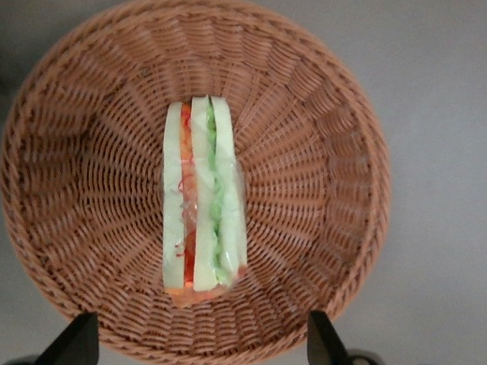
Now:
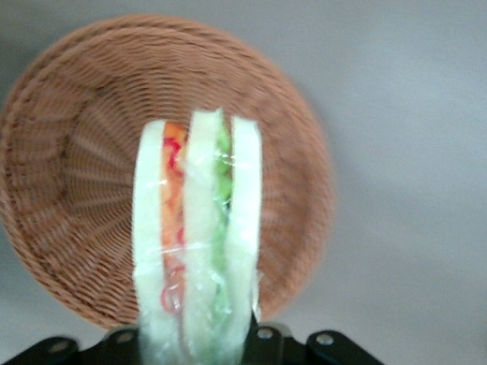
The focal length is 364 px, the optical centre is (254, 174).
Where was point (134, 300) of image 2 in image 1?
[138, 313]
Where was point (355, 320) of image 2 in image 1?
hidden
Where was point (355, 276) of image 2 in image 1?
[376, 315]
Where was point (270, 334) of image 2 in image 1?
on the gripper
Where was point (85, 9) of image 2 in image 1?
out of view
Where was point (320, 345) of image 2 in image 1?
on the gripper
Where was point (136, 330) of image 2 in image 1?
on the gripper
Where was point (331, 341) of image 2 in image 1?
on the gripper
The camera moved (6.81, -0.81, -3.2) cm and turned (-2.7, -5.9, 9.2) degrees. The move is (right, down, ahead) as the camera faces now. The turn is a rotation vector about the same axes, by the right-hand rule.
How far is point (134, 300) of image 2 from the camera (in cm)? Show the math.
In image 1: (138, 313)
Lens distortion: small
Corrected for the turn = (138, 313) rotated by (2.7, 5.9, -9.2) degrees = (201, 304)
Disparity in x = 201 − 134 = 67 px
Pixels from centre = 201 − 254 = -53 px
Depth = (focal length × move right − pixels from centre × move ahead) ÷ disparity = (364 × 6.81 − (-53) × (-3.2)) ÷ 67 = (2478.84 − 169.6) ÷ 67 = 2309.24 ÷ 67 = 34.5 cm
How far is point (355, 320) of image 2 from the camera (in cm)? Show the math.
In image 1: hidden, so can't triangulate
Depth by eye ≈ 38.3 cm
